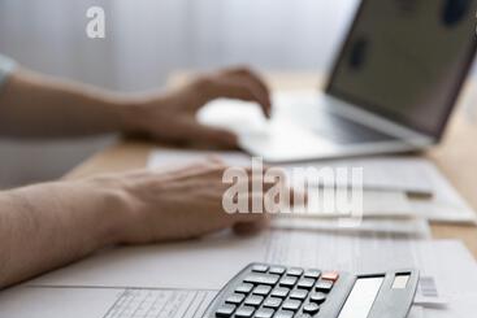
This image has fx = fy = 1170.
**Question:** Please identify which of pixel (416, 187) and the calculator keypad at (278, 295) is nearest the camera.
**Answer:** calculator keypad at (278, 295)

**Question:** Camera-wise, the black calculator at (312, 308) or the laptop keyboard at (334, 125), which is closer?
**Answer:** black calculator

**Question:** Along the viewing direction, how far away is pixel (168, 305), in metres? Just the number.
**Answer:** 0.785

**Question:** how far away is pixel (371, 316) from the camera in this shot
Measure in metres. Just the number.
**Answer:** 0.739

